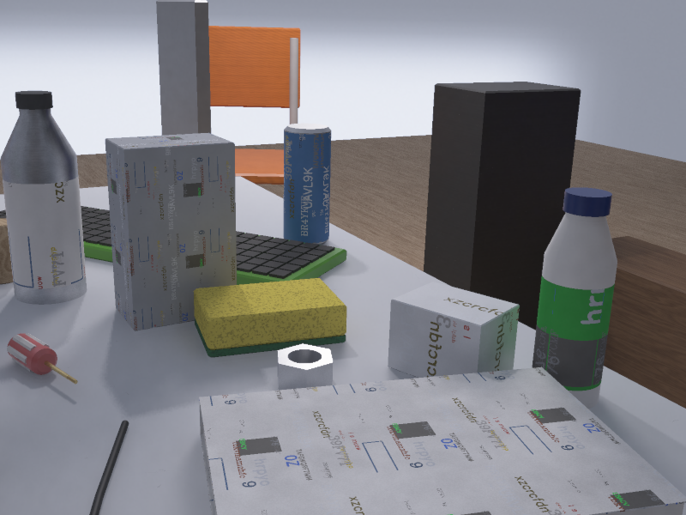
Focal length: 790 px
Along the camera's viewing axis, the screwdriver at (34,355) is 0.562 meters out.
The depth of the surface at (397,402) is 0.490 meters.
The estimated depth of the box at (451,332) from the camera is 0.555 meters.
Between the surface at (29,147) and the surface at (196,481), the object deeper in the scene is the surface at (29,147).
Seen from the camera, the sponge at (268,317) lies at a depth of 0.613 meters.
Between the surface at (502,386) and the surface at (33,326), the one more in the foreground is the surface at (502,386).
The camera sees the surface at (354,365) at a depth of 0.602 meters.
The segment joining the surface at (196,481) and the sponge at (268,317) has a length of 0.185 meters.
